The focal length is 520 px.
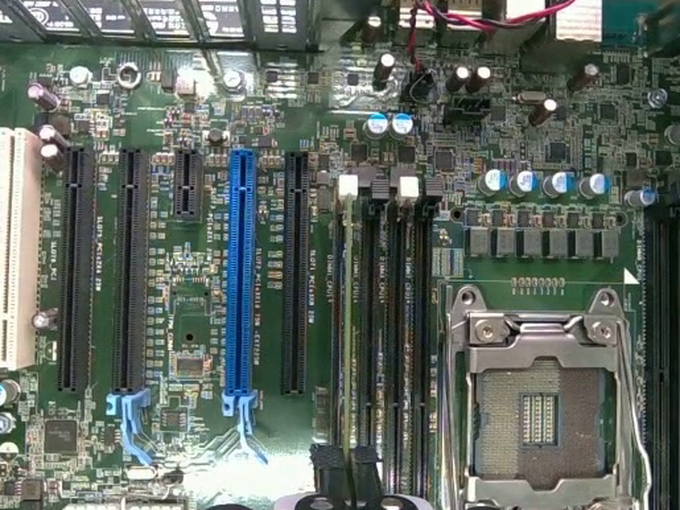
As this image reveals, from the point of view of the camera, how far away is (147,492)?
19.1 centimetres

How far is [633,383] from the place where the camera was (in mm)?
208

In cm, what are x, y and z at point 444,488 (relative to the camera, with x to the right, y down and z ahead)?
(4.0, 9.0, 20.0)

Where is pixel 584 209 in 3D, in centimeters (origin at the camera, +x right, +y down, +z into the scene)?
(9.8, -1.8, 21.3)

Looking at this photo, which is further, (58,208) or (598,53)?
(598,53)

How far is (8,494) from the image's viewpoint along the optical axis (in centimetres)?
18.7

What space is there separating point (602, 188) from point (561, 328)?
57mm

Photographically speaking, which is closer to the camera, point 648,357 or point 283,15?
point 283,15

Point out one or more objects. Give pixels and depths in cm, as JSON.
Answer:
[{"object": "white latch", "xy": [347, 186], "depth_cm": 18.6}, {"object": "bare CPU socket", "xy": [539, 402], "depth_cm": 20.4}]

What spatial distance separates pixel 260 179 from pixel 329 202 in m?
0.03

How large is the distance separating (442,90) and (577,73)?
0.05 metres

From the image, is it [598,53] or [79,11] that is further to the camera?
[598,53]

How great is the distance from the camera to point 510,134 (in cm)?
21.2

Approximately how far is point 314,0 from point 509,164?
9.7 centimetres

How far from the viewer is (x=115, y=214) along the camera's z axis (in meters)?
0.20

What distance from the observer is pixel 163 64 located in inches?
7.97

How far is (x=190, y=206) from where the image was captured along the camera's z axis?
0.636ft

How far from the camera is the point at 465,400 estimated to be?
20.1cm
